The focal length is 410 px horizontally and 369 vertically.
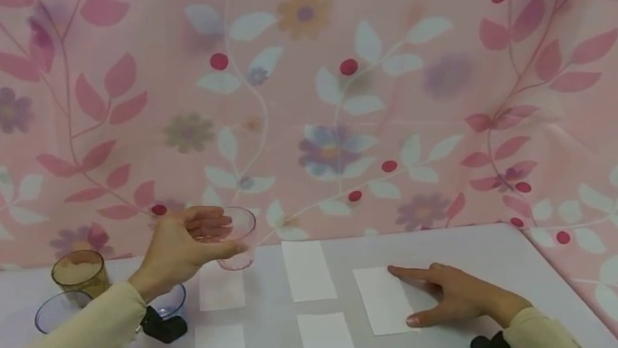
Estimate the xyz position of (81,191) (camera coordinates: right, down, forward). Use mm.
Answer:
(-332, 28, 573)

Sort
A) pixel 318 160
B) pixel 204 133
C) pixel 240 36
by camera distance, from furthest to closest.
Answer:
pixel 318 160 → pixel 204 133 → pixel 240 36

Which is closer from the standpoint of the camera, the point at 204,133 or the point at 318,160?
the point at 204,133

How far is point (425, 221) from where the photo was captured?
2.555 feet

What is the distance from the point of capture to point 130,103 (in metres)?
0.49

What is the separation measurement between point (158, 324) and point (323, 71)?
0.41 metres

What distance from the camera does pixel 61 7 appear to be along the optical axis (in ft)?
1.44

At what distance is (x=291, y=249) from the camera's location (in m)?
0.72

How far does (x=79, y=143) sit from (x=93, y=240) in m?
0.23

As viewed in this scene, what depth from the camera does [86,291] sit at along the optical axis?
1.921 feet

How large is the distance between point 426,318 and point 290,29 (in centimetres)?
47.7

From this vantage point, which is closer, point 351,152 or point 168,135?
point 168,135

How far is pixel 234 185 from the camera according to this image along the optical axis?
64.8 centimetres

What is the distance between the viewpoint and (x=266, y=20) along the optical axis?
1.691 feet

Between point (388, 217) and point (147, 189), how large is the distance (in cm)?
41.5

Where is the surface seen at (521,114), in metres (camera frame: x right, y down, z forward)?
(0.318, -0.099, 0.668)

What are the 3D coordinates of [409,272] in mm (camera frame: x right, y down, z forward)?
(162, 179, 688)

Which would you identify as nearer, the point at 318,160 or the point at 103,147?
the point at 103,147

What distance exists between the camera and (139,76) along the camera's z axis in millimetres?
476

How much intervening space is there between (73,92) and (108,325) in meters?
0.30

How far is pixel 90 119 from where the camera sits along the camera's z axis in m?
0.49

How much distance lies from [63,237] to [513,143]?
2.449 ft

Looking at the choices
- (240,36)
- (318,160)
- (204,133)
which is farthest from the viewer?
(318,160)
